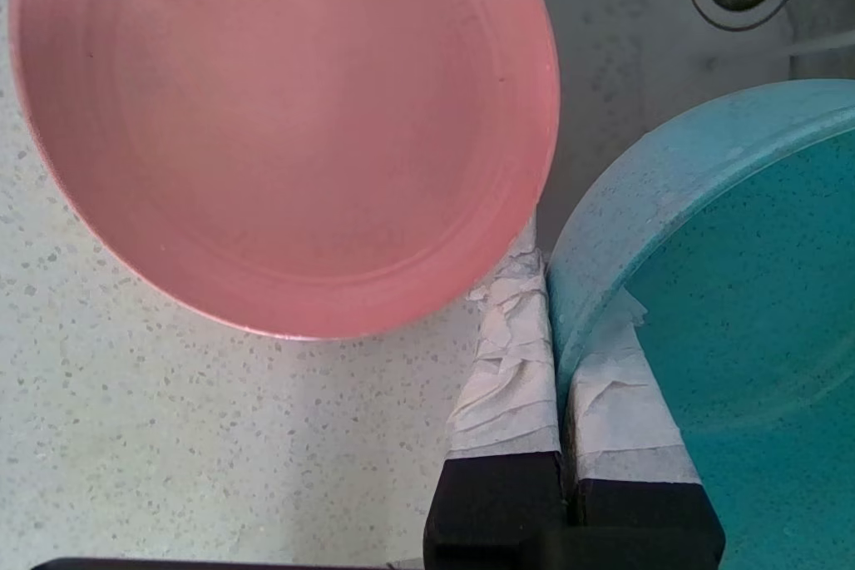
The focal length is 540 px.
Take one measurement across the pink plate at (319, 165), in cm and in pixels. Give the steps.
True size ~ 19.6 cm
Opposite edges: (46, 165), (550, 165)
Size in the image = 550 - 46 = 504 px
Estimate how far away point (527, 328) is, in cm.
10.3
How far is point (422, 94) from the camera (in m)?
0.241
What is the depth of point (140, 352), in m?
0.259
